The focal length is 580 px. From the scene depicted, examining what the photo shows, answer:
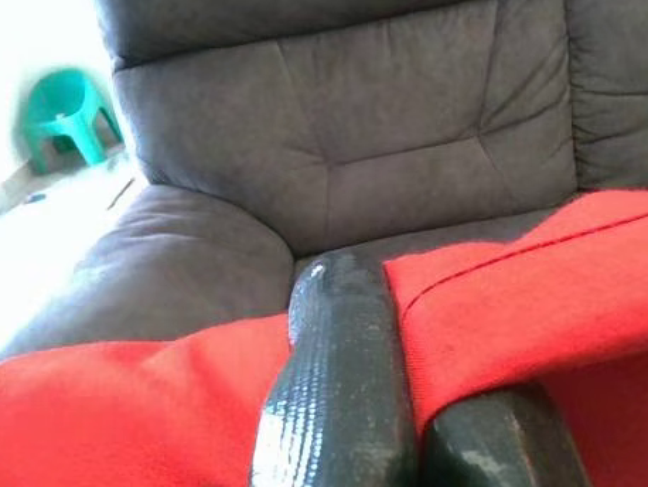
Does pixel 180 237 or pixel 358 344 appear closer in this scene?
pixel 358 344

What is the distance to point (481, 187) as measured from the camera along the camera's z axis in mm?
826

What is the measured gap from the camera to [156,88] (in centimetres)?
85.5

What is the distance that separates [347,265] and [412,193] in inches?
30.26

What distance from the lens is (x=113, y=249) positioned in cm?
73.6

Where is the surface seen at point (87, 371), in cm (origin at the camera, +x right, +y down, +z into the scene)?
(-4.3, 2.3, 10.6)

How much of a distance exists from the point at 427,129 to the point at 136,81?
44.1cm

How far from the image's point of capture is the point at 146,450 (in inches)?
3.71

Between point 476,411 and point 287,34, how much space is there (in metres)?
0.83

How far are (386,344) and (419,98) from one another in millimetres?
791

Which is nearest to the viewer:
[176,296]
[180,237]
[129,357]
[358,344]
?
[358,344]

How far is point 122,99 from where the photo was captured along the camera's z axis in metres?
0.89

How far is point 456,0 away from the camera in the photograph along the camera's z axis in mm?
794

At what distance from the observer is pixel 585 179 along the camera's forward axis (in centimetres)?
84.3

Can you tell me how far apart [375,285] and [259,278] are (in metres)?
0.69

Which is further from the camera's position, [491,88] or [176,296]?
[491,88]

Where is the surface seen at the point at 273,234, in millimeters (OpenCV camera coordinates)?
(-74, -14, 859)

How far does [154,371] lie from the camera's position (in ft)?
0.34

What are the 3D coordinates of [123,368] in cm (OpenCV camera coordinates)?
(-3.6, 2.3, 10.6)

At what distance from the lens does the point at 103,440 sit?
3.79 inches

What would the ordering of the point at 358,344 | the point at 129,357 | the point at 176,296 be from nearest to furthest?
the point at 358,344 < the point at 129,357 < the point at 176,296

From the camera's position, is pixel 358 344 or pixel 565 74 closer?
pixel 358 344

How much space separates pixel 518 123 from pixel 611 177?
0.17 meters
